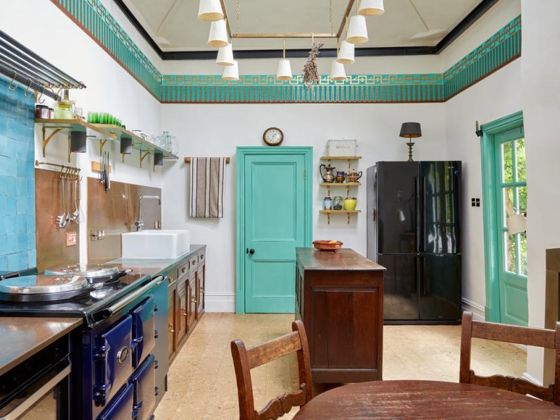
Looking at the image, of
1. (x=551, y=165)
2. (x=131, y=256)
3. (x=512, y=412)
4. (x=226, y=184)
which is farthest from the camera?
(x=226, y=184)

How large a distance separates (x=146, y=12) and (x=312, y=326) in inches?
155

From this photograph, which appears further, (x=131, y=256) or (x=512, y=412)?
(x=131, y=256)

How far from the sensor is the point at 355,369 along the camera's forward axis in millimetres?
3125

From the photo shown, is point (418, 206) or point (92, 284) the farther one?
point (418, 206)

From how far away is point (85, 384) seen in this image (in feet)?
5.63

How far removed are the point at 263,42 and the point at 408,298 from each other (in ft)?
12.8

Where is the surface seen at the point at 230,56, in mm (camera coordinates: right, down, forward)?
(-378, -1173, 3043)

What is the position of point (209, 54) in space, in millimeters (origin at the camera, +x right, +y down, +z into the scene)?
(-1016, -2220, 5678)

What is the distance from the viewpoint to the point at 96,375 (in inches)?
70.8

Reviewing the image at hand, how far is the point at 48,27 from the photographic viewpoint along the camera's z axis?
2.72 meters

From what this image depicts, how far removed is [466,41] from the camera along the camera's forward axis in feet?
16.6

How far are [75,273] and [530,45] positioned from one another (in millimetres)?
3575

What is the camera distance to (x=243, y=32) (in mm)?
5267

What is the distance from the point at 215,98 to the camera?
223 inches

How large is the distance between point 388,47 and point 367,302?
158 inches

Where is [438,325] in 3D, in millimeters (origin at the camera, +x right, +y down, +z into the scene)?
(1977, 1450, 5074)

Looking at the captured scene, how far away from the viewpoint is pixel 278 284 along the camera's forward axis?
5585mm

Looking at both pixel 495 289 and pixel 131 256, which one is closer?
pixel 131 256

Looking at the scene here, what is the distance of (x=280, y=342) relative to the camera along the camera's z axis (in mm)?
1553

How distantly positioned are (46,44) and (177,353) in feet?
9.43

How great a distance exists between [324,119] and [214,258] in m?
2.51

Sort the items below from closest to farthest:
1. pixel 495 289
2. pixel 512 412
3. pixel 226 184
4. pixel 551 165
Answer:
pixel 512 412
pixel 551 165
pixel 495 289
pixel 226 184
